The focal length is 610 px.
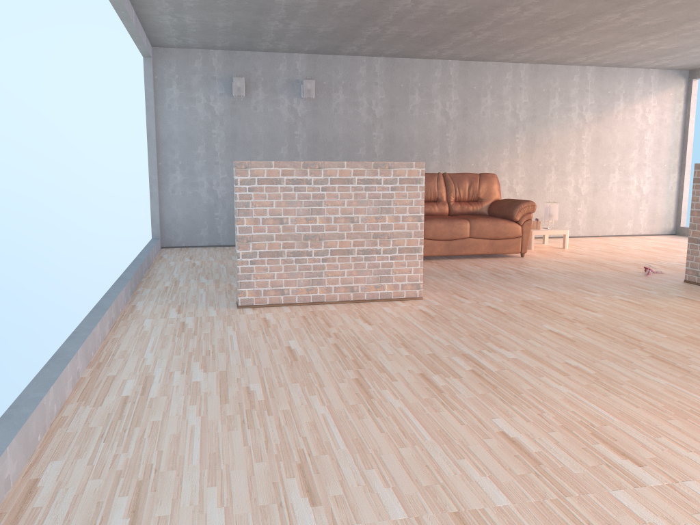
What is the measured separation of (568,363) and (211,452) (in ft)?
6.31

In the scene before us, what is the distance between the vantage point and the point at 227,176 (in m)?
7.80

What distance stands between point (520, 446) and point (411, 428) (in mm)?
413

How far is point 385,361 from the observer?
10.5 feet

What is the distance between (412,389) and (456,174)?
5144mm

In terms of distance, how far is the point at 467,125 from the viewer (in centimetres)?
842

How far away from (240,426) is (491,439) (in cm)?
97

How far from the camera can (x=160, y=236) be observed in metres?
7.70

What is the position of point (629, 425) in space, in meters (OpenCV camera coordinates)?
(1.11, 0.64, 2.40)

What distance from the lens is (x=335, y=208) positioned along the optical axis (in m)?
4.46

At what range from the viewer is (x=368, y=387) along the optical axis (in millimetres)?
2806

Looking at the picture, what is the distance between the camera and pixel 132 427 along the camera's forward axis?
93.4 inches

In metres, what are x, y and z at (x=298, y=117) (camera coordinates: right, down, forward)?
(-0.67, -1.88, 7.89)

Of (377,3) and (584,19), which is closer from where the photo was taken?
(377,3)

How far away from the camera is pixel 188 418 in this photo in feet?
8.08

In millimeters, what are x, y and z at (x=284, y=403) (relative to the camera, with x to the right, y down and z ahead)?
(-282, 609, 2616)

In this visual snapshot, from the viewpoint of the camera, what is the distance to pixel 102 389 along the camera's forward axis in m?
2.78

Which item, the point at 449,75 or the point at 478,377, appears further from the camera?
the point at 449,75

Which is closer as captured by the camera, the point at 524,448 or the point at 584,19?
the point at 524,448

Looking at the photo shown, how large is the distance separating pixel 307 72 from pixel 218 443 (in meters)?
6.41

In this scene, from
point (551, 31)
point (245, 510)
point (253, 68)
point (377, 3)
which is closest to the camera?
point (245, 510)

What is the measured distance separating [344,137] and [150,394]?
5.86m

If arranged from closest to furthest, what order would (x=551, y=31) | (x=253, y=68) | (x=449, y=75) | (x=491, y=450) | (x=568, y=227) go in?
(x=491, y=450)
(x=551, y=31)
(x=253, y=68)
(x=449, y=75)
(x=568, y=227)
